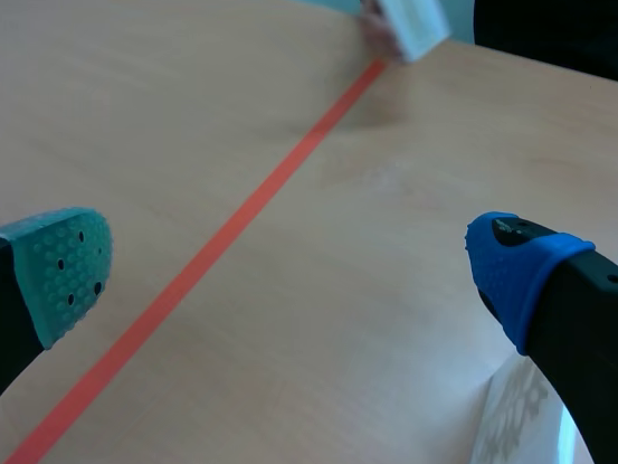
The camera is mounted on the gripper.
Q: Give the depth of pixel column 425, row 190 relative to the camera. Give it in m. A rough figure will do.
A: 0.44 m
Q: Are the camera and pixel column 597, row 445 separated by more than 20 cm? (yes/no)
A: No
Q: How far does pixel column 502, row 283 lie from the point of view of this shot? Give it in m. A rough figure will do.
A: 0.10 m
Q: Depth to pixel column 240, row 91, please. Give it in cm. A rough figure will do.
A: 56 cm
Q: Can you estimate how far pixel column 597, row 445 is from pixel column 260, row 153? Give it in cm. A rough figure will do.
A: 44 cm
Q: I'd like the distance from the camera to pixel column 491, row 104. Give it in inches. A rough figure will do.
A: 20 in
